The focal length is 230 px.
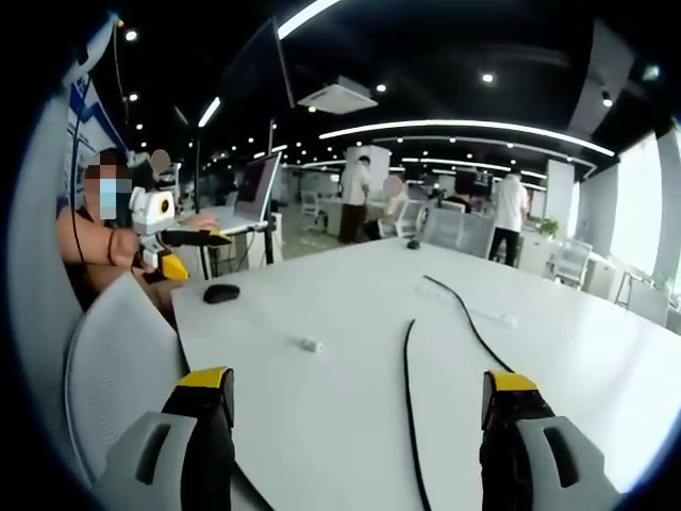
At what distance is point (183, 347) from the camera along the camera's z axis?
1.032ft

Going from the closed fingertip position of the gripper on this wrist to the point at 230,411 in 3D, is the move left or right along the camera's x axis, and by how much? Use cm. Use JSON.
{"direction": "left", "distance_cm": 6.0}

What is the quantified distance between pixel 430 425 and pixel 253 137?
19.437 ft

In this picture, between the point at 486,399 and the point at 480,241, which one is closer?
the point at 486,399

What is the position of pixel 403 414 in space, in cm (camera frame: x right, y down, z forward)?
(7.1, 19.9, 24.7)

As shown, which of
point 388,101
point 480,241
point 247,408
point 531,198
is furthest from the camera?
point 531,198

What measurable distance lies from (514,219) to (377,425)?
292.5 centimetres

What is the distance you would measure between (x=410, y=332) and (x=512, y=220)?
2.697 metres

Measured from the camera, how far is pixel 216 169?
4.363 m

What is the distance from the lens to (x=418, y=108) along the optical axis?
326.1cm

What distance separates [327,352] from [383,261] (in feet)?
1.814

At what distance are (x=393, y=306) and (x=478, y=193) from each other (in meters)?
3.260

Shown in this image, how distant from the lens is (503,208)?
227.5 centimetres

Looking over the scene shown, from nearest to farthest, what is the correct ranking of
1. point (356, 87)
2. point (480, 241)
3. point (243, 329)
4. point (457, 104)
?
point (243, 329) < point (480, 241) < point (356, 87) < point (457, 104)

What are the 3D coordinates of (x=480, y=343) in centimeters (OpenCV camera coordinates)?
(26.8, 16.2, 39.2)

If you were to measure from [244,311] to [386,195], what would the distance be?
3.048 m

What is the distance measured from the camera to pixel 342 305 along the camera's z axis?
53.2 cm

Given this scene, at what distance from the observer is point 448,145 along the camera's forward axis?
491.5 centimetres

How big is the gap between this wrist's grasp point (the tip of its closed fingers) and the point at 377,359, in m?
0.254

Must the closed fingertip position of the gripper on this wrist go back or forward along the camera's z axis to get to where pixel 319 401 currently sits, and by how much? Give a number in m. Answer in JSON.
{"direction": "forward", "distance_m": 0.139}

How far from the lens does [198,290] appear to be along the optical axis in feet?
1.734

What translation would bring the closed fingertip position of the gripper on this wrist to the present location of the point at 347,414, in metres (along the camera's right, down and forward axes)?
(-0.008, 0.132, 0.121)

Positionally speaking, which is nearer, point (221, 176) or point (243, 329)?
point (243, 329)

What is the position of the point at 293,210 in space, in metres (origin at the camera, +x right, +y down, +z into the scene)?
(-1.378, -1.313, 5.193)

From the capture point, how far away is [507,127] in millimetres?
2917

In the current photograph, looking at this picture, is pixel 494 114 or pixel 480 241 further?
pixel 494 114

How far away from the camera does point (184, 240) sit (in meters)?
0.299
